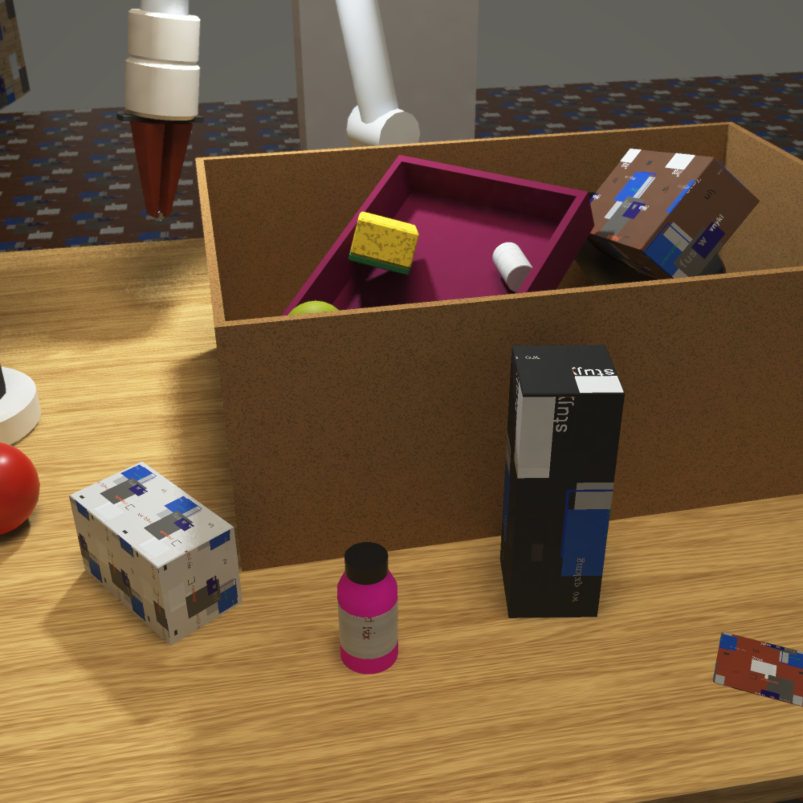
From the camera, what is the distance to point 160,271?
1.337 meters

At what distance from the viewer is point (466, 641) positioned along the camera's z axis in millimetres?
743

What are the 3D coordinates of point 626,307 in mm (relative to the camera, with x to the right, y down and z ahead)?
(171, -71, 762)

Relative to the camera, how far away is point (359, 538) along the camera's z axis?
82.0 centimetres

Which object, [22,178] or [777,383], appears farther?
[22,178]

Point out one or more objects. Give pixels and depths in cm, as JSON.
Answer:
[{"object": "bottle", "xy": [368, 610], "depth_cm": 68.5}]

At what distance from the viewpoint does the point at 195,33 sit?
104.5 centimetres

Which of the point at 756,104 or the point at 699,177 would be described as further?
the point at 756,104

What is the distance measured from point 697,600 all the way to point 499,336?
0.846 feet

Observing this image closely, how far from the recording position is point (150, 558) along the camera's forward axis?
0.711 metres

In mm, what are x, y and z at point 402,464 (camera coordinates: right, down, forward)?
(1, 50, 792)

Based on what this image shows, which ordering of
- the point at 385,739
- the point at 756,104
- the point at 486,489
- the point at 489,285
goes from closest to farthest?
the point at 385,739 < the point at 486,489 < the point at 489,285 < the point at 756,104

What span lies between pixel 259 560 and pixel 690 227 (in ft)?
1.495

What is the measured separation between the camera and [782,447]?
86.6 cm

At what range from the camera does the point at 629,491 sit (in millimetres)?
854

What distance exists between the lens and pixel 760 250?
1.096 metres

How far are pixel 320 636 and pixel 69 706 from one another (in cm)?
18.1

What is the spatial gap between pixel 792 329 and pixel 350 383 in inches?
14.13
